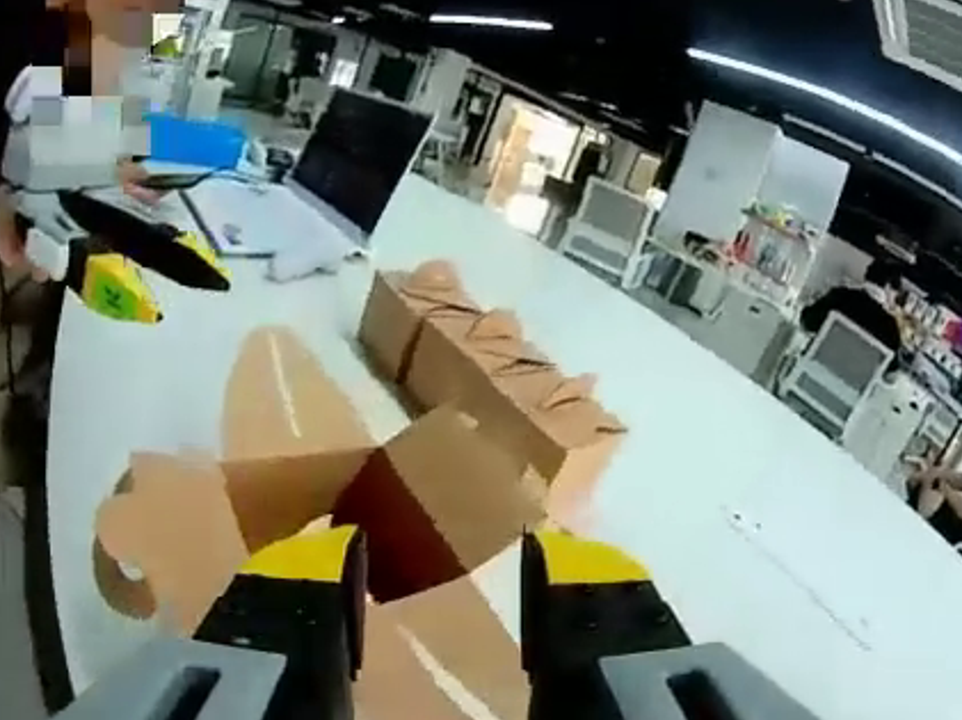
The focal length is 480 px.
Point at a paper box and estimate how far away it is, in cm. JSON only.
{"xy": [401, 298], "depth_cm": 48.3}
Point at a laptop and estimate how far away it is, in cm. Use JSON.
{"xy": [366, 142], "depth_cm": 81.6}
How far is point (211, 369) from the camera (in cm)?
40.0
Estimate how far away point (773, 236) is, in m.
3.165
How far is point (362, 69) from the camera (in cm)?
514.8
